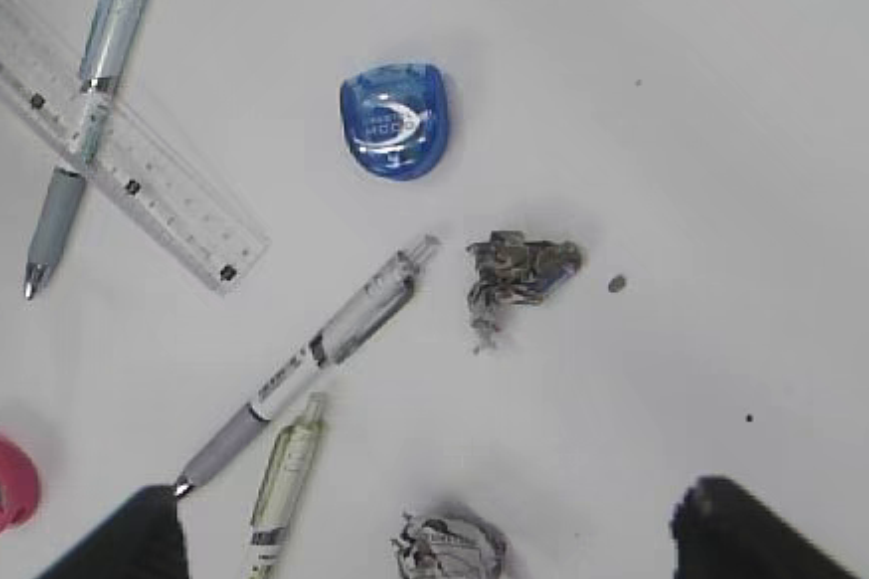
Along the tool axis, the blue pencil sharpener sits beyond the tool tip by 24.1 cm.
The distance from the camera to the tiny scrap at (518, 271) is 33.5 cm.
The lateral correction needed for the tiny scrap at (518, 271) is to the right.
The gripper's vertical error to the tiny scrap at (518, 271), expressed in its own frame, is 5.5 cm down.
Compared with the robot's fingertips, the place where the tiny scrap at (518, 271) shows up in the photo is higher.
